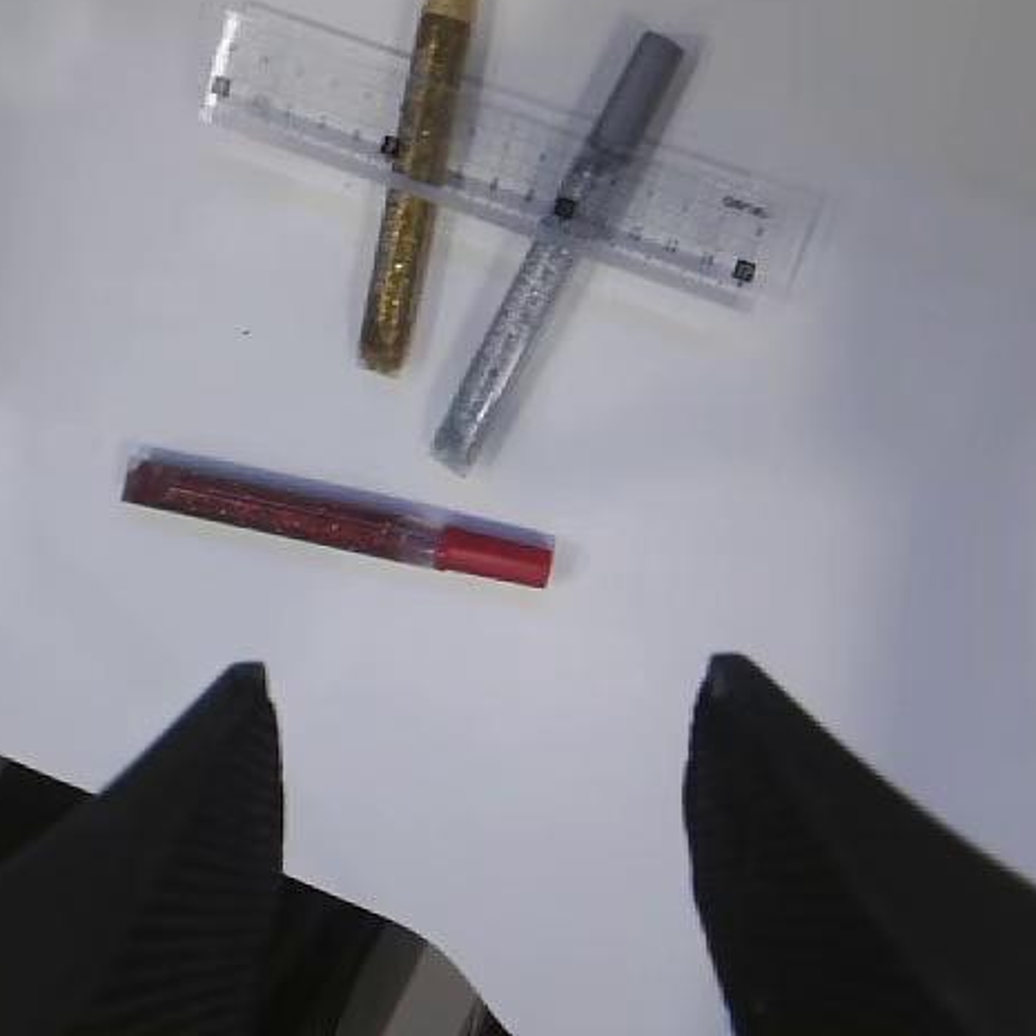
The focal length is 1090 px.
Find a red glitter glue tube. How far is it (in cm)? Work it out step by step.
Location: (257, 502)
Opposite edges: (129, 474), (552, 566)
Size in pixels = sqrt((552 - 129)^2 + (566 - 474)^2) = 433 px
Actual size ≈ 12.9 cm
Distance from the camera = focal length * actual size / size in pixels = 1090 * 12.9 / 433 = 32.5 cm
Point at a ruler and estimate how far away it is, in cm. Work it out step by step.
Location: (718, 232)
Opposite edges: (215, 56), (798, 259)
Size in pixels = sqrt((798 - 215)^2 + (259 - 56)^2) = 617 px
Actual size ≈ 17.5 cm
Distance from the camera = focal length * actual size / size in pixels = 1090 * 17.5 / 617 = 30.9 cm
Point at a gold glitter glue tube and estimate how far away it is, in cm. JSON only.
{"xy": [442, 45], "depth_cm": 29.5}
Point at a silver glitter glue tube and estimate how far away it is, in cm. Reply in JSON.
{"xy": [584, 194], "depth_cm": 29.8}
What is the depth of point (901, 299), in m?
0.296
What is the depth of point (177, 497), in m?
0.326
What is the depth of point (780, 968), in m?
0.091
